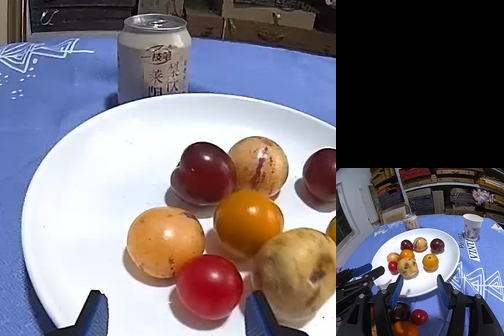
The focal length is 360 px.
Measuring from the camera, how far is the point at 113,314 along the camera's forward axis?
159mm

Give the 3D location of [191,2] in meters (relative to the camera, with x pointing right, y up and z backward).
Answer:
(0.086, 0.642, -1.270)

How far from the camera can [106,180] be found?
23.6 centimetres

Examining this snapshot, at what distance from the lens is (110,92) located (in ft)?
1.171

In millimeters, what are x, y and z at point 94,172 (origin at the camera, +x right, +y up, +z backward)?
(-49, -3, -234)

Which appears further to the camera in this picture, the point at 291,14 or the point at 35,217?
the point at 291,14

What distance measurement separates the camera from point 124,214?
0.219 meters

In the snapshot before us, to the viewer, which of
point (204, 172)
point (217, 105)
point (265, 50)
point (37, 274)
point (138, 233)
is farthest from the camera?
point (265, 50)

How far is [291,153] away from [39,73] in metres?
0.294

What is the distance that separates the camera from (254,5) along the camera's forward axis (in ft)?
3.741

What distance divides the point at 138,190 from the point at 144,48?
4.72 inches

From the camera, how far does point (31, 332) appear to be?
15.8cm

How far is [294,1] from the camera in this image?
1.131m

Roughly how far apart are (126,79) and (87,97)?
64 mm

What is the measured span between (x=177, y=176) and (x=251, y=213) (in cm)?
5.5

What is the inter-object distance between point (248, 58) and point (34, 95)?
0.273m

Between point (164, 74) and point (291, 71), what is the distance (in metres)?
0.224

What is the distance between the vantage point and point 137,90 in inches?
11.91

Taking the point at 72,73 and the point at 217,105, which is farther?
the point at 72,73

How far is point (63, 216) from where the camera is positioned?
197 millimetres

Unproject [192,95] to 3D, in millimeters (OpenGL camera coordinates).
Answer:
(20, 61, -295)

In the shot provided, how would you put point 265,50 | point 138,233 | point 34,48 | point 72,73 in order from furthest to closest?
point 265,50 → point 34,48 → point 72,73 → point 138,233

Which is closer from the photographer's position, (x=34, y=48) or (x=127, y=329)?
(x=127, y=329)
